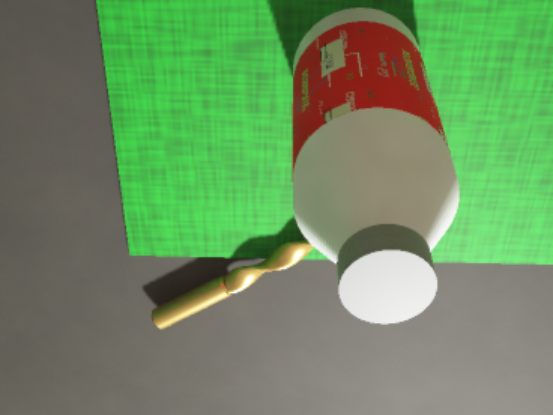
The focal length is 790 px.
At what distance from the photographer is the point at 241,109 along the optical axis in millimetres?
377

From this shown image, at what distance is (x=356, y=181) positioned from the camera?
0.255m

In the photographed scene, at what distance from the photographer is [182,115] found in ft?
1.244

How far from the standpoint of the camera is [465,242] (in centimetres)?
42.1

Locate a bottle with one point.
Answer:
[371, 161]

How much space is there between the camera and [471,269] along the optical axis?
0.435m

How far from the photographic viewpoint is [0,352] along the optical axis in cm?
47.9

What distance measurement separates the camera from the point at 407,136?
0.262 meters

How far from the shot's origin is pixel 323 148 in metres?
0.266
